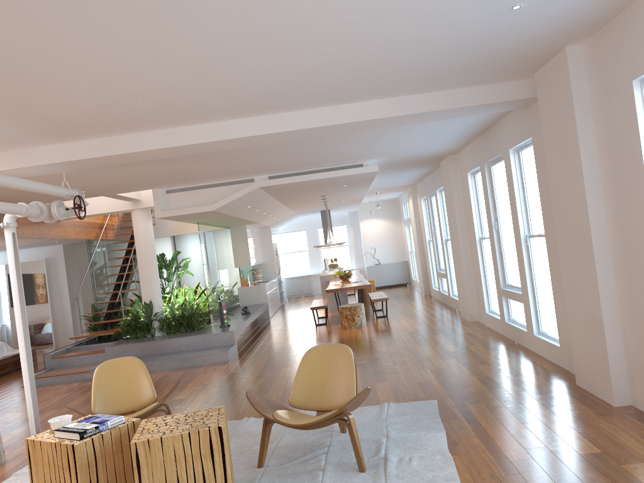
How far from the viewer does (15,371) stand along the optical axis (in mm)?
10109

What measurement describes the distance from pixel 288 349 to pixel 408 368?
2.75 metres

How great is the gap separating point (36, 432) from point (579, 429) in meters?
5.00

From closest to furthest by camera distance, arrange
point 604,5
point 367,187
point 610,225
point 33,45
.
point 33,45
point 604,5
point 610,225
point 367,187

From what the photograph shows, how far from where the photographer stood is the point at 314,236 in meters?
18.3

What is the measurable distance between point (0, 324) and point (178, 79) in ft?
37.2

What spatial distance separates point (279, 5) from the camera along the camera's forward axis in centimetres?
293

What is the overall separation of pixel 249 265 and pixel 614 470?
10568 millimetres

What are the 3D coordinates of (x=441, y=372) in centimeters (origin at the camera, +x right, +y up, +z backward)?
(129, -141, -601)

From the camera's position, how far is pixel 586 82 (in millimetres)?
4300

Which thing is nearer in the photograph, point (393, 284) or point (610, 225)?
point (610, 225)

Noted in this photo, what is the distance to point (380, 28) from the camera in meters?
3.44

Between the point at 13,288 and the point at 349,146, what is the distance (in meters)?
4.04

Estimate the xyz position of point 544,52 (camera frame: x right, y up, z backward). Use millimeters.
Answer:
(1747, 1485, -4382)

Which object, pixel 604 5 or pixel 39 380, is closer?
pixel 604 5

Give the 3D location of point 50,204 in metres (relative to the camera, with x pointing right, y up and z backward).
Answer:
(-2.92, 0.40, -5.99)

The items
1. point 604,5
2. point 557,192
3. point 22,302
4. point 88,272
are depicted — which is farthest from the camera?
point 88,272

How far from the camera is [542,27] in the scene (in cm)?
380

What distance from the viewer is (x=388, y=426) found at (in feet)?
14.6

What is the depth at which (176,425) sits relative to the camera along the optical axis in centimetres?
352

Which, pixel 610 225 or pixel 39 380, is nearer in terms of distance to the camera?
pixel 610 225

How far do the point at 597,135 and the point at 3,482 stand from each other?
17.5 ft

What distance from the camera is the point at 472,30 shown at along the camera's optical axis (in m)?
3.68
